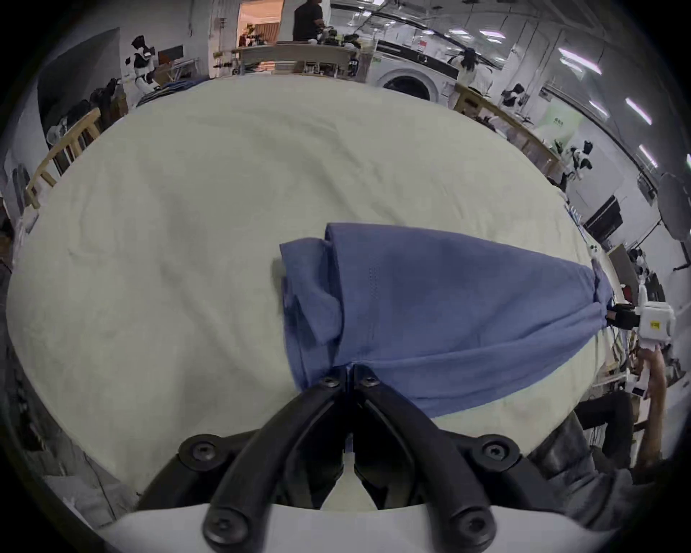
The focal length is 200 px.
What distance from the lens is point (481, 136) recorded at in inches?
20.76

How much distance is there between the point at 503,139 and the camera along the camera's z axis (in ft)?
2.533
